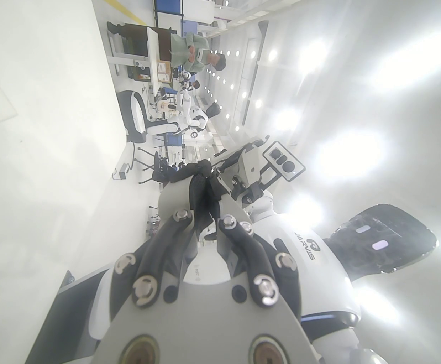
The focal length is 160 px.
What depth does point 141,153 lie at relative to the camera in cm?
328.6

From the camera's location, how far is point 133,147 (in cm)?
282.9

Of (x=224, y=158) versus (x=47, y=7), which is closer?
(x=224, y=158)

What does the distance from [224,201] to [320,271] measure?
0.40m

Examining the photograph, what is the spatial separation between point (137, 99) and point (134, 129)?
18.01 inches

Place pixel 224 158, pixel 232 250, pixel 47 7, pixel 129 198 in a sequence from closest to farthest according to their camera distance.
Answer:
1. pixel 232 250
2. pixel 224 158
3. pixel 47 7
4. pixel 129 198

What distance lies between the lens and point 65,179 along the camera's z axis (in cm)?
29.4

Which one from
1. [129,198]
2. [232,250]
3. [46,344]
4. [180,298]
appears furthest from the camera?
[129,198]

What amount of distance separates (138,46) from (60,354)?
3.04 m

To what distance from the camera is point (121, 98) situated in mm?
2005

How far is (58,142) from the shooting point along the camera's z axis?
278 millimetres

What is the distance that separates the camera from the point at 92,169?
15.38 inches

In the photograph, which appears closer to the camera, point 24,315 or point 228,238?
point 228,238

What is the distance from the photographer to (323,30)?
352.2cm

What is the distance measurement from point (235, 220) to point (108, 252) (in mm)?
2363

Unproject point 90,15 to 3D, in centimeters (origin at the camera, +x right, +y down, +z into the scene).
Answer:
(-35.0, -44.8, 39.8)

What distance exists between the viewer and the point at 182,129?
2.46 metres

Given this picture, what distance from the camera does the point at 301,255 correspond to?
1.303ft

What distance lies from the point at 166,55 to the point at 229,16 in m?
4.86

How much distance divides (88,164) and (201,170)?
401 mm

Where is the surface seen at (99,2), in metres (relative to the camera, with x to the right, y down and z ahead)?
(-1.415, -2.085, 1.731)

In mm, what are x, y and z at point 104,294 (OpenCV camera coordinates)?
(-277, 265, 358)

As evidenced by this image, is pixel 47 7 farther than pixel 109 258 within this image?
No
